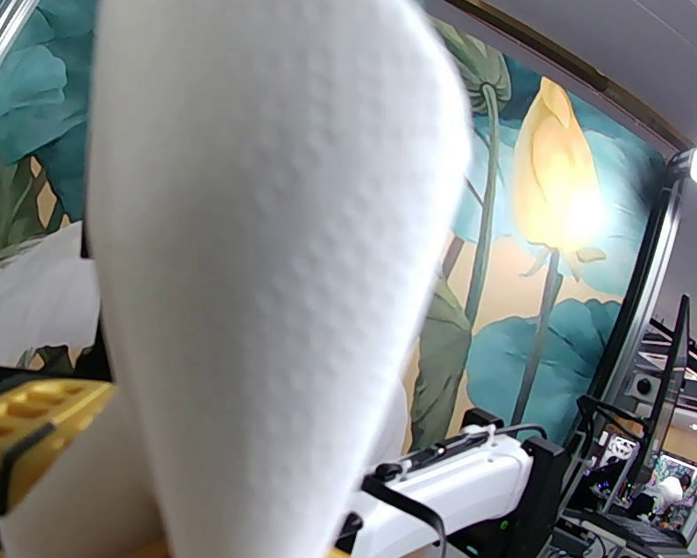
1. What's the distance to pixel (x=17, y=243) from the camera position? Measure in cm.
Roughly 70.1 cm.
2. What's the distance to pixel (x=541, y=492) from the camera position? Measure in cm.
Roughly 39.8 cm.
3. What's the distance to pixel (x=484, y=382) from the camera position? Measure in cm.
Roughly 77.6 cm.
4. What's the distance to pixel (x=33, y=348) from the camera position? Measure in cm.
Roughly 69.8 cm.
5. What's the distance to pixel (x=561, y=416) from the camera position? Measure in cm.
Roughly 78.7 cm.
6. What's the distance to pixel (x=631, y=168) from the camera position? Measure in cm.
Roughly 81.0 cm.
